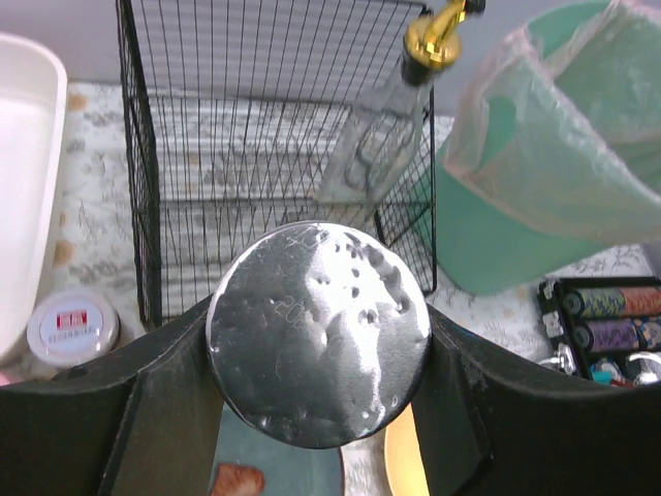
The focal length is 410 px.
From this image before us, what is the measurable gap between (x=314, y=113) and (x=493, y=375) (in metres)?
0.555

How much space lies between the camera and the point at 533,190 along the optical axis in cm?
33.4

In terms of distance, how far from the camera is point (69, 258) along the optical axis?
418 mm

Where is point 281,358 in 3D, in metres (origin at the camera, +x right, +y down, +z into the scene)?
(-0.010, 0.026, 0.101)

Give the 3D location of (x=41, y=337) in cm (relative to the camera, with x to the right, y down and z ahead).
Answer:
(-21.0, 6.4, 30.0)

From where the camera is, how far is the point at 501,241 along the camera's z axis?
1.355 feet

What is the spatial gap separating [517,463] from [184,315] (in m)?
0.087

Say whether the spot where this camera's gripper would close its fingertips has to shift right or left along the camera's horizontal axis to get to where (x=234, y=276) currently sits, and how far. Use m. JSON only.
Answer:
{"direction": "left", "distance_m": 0.021}

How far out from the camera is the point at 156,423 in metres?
0.077

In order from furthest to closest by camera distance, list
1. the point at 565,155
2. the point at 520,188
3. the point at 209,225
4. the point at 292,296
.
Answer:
the point at 209,225, the point at 520,188, the point at 565,155, the point at 292,296

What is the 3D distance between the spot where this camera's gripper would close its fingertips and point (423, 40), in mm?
176

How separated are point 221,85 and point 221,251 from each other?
238 mm

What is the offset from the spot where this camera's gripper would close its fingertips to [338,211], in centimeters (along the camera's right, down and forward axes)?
(1.5, -5.4, 21.3)

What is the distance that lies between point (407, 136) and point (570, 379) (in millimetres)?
254

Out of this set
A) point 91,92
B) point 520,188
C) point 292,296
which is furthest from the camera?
point 91,92

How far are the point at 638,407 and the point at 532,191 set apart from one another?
334 millimetres

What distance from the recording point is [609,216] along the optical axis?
1.020ft

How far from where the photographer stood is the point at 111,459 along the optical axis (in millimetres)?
63

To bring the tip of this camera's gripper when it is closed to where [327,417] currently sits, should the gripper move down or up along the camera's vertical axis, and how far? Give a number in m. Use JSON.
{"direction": "down", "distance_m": 0.023}

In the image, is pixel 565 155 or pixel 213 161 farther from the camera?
pixel 213 161

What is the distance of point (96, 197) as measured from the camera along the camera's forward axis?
1.481 feet

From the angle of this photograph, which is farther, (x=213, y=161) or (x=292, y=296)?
(x=213, y=161)

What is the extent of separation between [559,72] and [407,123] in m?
0.254

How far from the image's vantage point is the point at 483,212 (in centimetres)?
41.0

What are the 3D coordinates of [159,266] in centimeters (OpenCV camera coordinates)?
(-17.4, 1.5, 43.2)

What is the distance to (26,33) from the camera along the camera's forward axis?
44.3 centimetres
